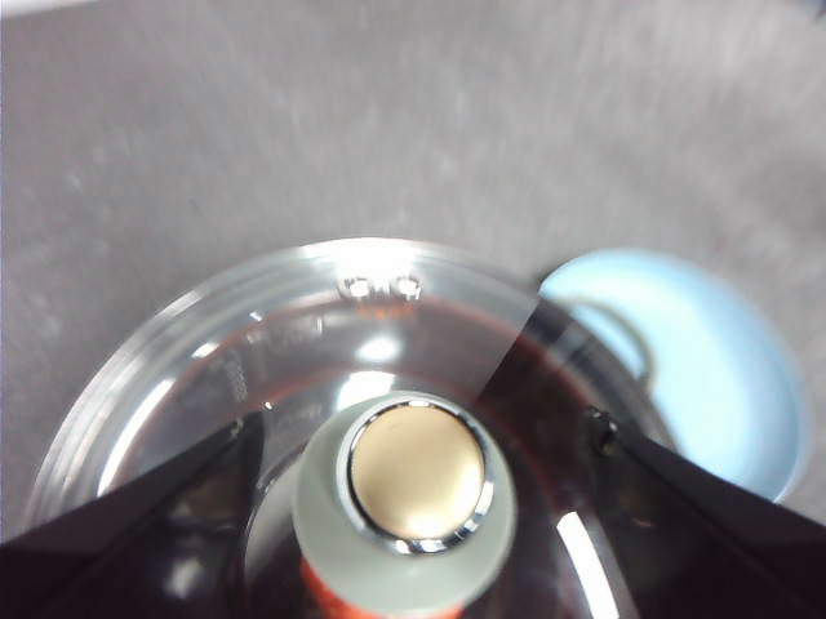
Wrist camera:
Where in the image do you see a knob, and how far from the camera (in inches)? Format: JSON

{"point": [414, 471], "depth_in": 6.6}

